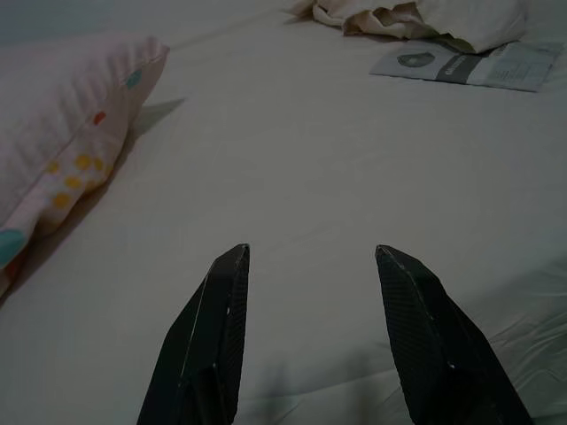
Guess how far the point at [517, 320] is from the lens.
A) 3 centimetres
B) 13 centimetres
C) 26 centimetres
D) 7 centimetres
C)
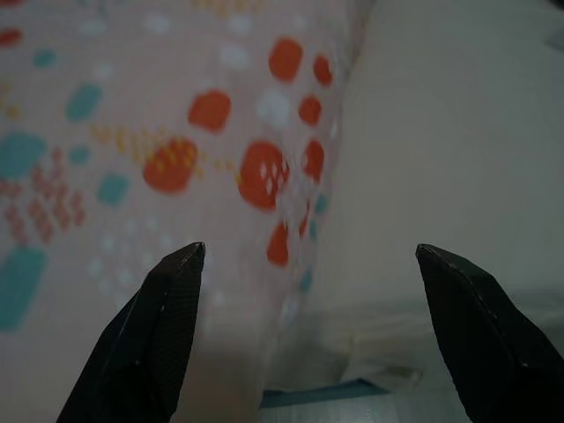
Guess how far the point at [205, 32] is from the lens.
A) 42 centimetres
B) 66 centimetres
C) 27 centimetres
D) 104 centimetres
C)
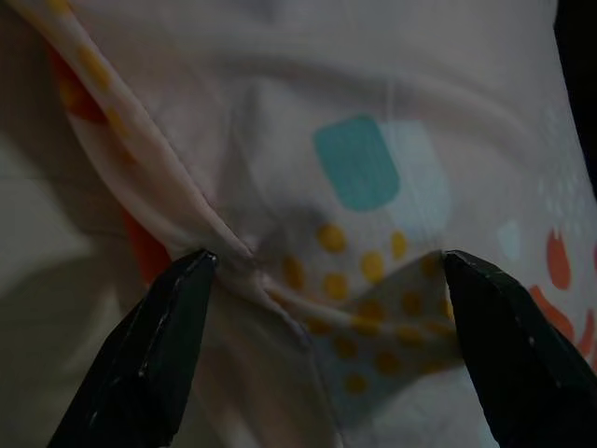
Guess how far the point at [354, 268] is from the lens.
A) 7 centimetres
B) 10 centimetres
B)
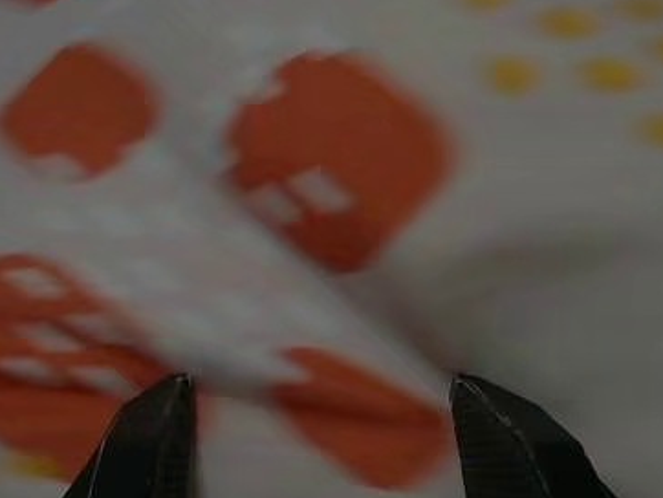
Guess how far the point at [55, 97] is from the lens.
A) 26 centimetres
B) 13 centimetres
B)
